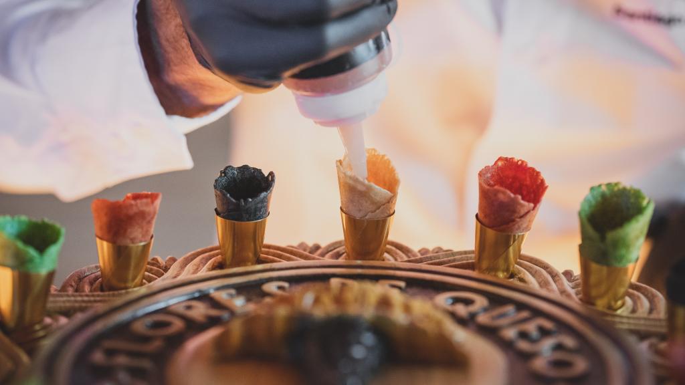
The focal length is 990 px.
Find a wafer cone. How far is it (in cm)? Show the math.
Pixel: (611, 242)
Edges: (600, 307), (621, 184)
Size in the image = √((621 - 600)² + (307 - 184)²) = 125 px
True size ≈ 5.3 cm
Distance from the camera = focal length × true size / size in the image = 990 × 5.3 / 125 = 42.0 cm
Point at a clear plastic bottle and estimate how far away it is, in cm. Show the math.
Pixel: (345, 93)
Edges: (354, 173), (383, 31)
Size in the image = √((383 - 354)² + (173 - 31)²) = 145 px
True size ≈ 6.2 cm
Distance from the camera = focal length × true size / size in the image = 990 × 6.2 / 145 = 42.3 cm
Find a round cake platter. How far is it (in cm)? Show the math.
Pixel: (229, 294)
Edges: (51, 337), (631, 341)
Size in the image = √((631 - 51)² + (341 - 337)²) = 580 px
True size ≈ 22.0 cm
Distance from the camera = focal length × true size / size in the image = 990 × 22.0 / 580 = 37.6 cm
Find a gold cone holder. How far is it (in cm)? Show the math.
Pixel: (496, 250)
Edges: (475, 216), (511, 275)
Size in the image = √((511 - 475)² + (275 - 216)²) = 69 px
True size ≈ 3.2 cm
Distance from the camera = focal length × true size / size in the image = 990 × 3.2 / 69 = 45.9 cm
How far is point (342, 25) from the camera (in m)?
0.416
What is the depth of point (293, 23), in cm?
42.0
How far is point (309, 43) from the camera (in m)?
0.414
